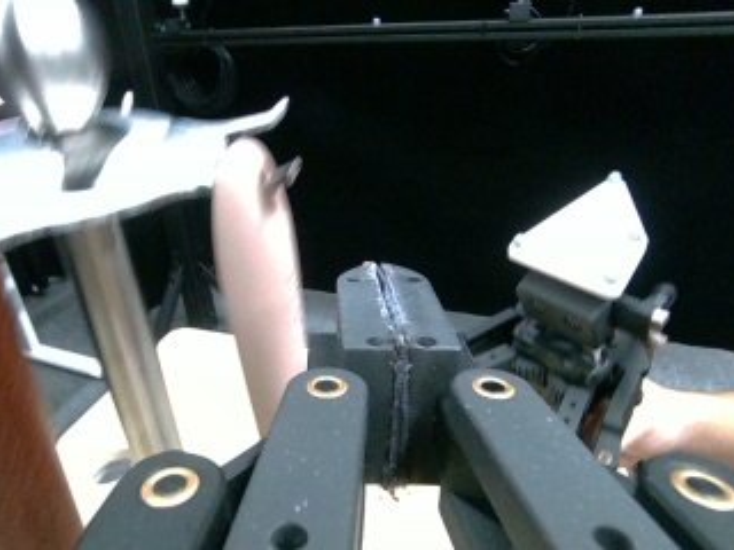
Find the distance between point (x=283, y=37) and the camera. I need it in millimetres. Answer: Roughly 1254 mm from the viewpoint.
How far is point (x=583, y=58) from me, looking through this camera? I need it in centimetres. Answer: Point (x=583, y=58) sits about 115 cm away.
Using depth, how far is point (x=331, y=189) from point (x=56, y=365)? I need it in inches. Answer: 45 in
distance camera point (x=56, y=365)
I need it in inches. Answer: I'd say 66 in.
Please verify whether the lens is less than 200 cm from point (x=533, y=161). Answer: yes
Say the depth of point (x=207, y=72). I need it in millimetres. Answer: Roughly 1457 mm from the viewpoint.
